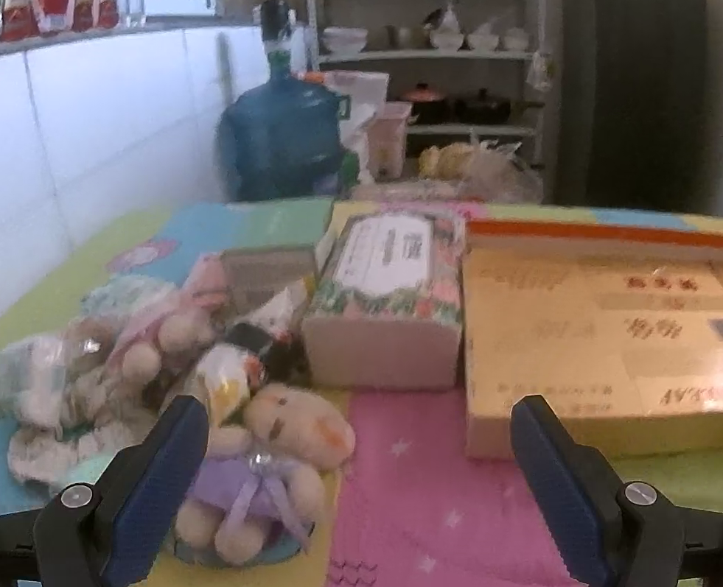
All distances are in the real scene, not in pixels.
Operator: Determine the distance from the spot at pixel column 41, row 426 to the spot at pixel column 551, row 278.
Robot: ~384 millimeters
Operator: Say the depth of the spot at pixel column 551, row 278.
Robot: ~347 millimeters
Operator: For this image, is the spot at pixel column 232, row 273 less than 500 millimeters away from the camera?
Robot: Yes
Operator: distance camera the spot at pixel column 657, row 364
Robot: ~248 millimeters
